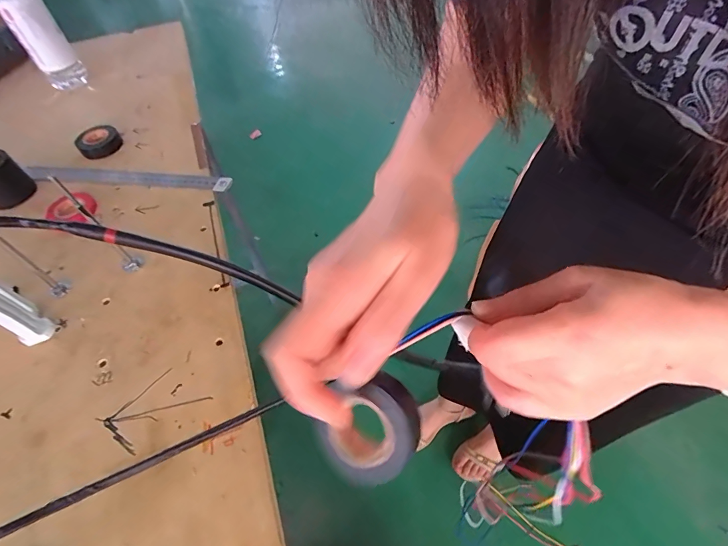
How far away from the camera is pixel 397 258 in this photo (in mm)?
184

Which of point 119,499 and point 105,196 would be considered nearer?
point 119,499

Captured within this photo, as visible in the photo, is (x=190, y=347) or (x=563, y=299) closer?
(x=563, y=299)

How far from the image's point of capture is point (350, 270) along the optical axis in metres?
0.185

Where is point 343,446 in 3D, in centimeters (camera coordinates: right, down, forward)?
(-1.1, 9.1, 20.2)

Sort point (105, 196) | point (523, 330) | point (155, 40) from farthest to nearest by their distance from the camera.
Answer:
1. point (155, 40)
2. point (105, 196)
3. point (523, 330)

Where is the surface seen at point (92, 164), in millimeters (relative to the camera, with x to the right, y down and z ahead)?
(-403, -161, 568)

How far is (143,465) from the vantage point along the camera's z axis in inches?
7.52

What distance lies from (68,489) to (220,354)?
6.00 inches

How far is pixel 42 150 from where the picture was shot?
70.6 centimetres

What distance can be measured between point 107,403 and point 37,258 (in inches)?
9.54

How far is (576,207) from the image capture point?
1.728ft

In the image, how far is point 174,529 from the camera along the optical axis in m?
0.290

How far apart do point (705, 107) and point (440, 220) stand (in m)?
0.162

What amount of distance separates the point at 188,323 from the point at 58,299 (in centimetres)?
16.3

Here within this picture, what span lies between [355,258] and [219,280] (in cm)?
28.1

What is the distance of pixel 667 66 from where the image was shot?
211mm

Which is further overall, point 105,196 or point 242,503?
point 105,196

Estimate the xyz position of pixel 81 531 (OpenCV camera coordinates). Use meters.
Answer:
(-0.214, 0.196, 0.289)

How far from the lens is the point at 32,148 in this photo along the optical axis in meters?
0.685

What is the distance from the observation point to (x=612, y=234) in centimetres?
50.0

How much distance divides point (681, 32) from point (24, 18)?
92.9cm

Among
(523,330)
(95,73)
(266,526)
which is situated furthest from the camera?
(95,73)
